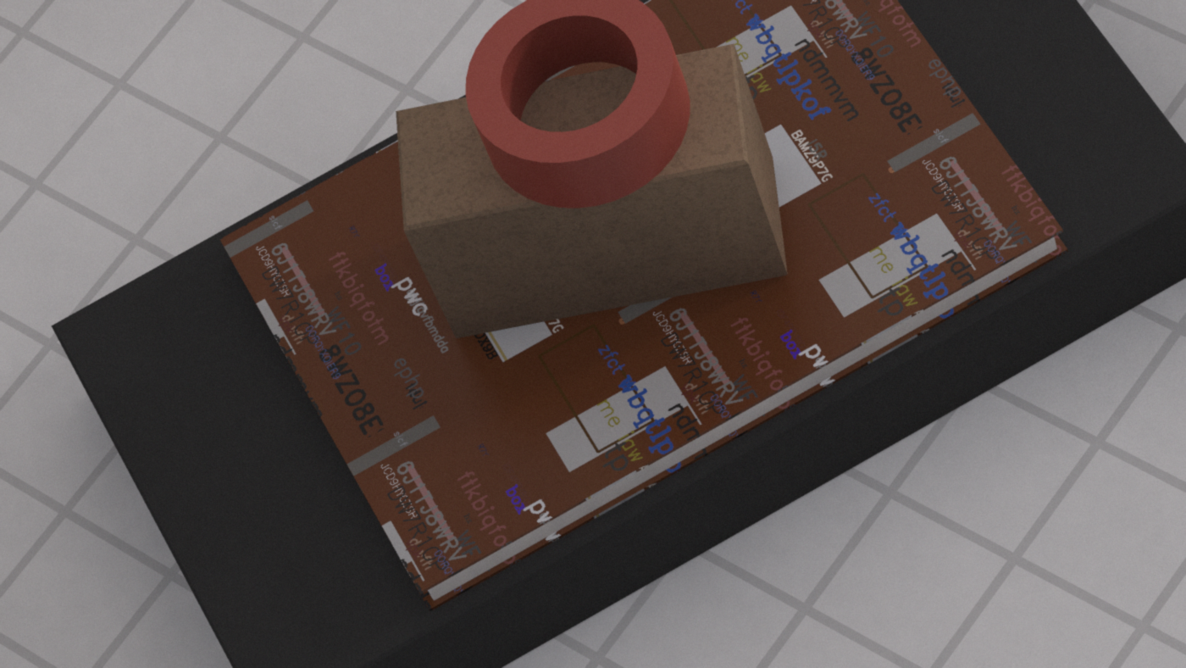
Query: Is the camera more than 200 cm away from pixel [296, 68]? True or false?
Result: False
Query: Is the camera more than 59 cm away from the box near [601, 248]? True or false?
Result: True
Query: Is the camera more than 50 cm away from pixel [1045, 103]? True or false?
Result: True
